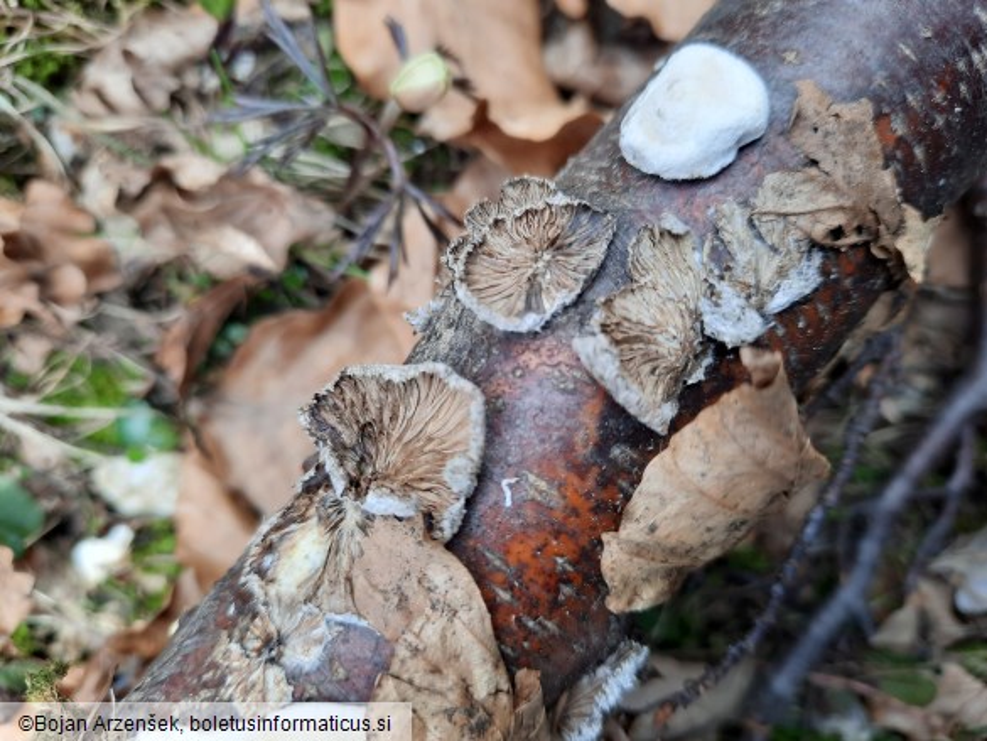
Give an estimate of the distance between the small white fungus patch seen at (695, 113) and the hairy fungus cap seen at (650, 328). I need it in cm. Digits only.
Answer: 2.9
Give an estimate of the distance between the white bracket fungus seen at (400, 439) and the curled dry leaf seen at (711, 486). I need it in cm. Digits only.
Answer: 3.8
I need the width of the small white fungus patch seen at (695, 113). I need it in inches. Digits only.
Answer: 0.8
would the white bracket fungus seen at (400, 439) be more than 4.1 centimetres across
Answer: nope
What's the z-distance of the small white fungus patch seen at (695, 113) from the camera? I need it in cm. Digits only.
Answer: 16.2
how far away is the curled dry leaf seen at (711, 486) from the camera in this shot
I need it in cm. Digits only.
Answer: 15.7
